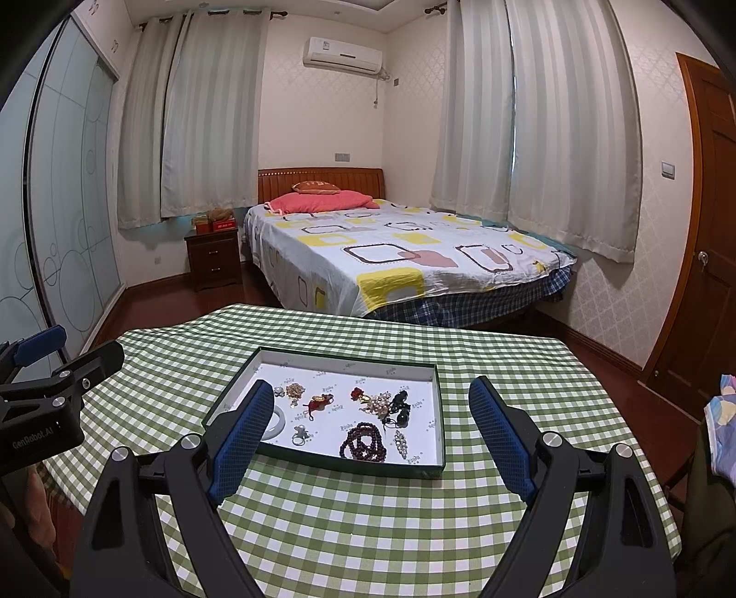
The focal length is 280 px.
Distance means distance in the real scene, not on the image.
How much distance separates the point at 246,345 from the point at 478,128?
2.079 m

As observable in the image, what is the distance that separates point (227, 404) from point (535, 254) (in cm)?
150.1

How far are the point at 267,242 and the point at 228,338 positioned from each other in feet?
3.715

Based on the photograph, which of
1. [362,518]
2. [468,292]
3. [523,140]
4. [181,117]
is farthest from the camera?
[181,117]

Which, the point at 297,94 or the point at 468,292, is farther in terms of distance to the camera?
the point at 297,94

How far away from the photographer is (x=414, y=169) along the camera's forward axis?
8.218 feet

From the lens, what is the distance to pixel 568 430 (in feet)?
1.149

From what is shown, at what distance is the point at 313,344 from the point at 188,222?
2.272 metres

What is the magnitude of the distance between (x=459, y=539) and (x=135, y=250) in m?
2.887

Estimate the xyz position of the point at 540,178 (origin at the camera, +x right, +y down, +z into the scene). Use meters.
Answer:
(1.062, -0.815, 1.404)

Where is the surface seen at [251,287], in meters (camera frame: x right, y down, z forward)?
(-0.970, -0.169, 2.145)

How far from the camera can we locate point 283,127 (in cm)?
222.1

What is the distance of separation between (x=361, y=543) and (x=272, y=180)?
2702mm

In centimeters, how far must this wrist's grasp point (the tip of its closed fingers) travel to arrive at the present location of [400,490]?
24.9

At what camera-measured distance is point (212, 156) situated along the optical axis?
188.9 centimetres

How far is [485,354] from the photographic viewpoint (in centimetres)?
58.0

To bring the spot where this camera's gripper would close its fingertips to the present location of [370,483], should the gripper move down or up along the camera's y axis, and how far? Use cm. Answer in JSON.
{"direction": "down", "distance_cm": 18.0}

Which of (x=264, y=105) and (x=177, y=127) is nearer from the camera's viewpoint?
(x=177, y=127)

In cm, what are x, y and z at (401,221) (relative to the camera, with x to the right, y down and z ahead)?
(19.2, -54.9, 172.9)

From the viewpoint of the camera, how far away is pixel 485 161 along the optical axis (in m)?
1.713

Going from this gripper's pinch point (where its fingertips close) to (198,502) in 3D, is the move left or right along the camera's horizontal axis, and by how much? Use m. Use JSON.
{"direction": "left", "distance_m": 0.045}

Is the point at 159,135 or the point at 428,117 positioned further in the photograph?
the point at 428,117

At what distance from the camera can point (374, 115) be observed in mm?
2625

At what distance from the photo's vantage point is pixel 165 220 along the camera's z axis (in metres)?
1.897

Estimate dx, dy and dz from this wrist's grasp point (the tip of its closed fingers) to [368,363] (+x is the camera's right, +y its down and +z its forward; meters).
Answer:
(-0.007, 0.059, 0.357)

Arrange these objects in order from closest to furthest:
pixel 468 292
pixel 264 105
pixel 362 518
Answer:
pixel 362 518 < pixel 468 292 < pixel 264 105

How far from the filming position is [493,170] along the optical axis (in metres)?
1.665
